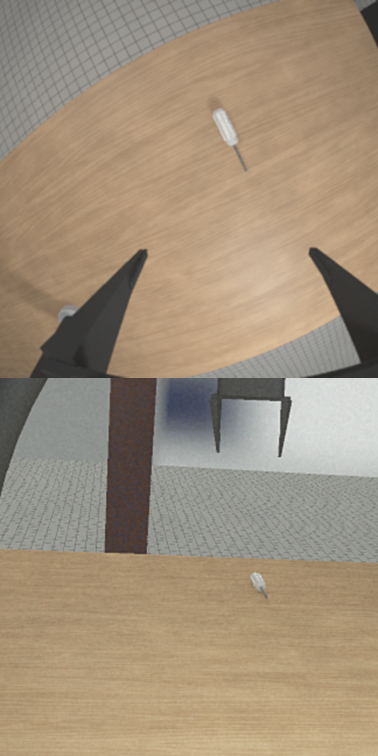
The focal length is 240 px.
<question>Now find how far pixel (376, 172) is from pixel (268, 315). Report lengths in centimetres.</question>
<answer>35.8 cm</answer>
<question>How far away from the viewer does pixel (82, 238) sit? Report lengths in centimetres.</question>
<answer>39.9 cm</answer>
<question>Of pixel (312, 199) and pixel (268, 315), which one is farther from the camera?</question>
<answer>Pixel (268, 315)</answer>
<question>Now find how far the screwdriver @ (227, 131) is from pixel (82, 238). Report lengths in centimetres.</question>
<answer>30.8 cm</answer>
